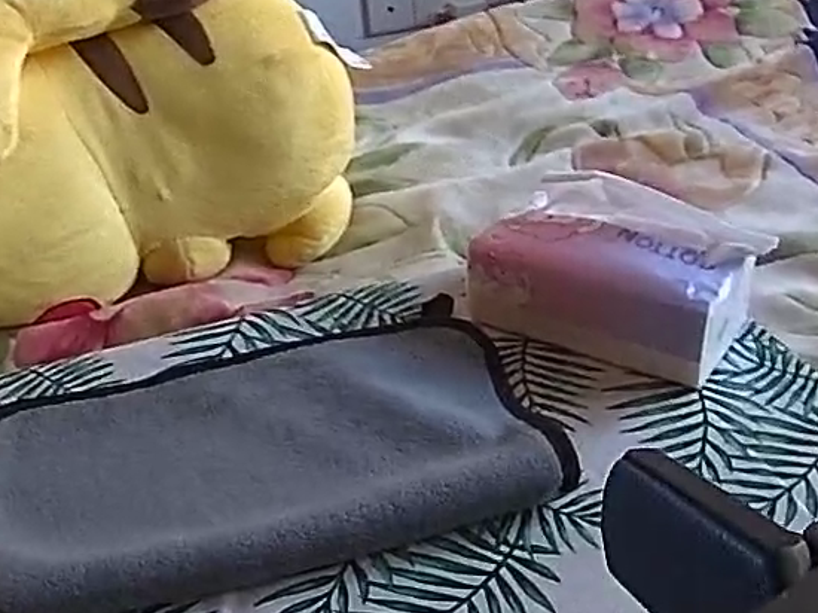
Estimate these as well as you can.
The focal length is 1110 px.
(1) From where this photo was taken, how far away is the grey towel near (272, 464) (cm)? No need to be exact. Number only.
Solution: 55
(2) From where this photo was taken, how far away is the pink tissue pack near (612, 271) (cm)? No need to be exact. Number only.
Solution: 60
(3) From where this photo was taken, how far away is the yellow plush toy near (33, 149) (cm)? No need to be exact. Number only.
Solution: 73
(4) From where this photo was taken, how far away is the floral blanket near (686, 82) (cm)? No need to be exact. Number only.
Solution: 100
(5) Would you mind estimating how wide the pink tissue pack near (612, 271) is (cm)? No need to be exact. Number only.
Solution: 10
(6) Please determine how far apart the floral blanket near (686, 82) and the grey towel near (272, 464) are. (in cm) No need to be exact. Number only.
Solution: 65
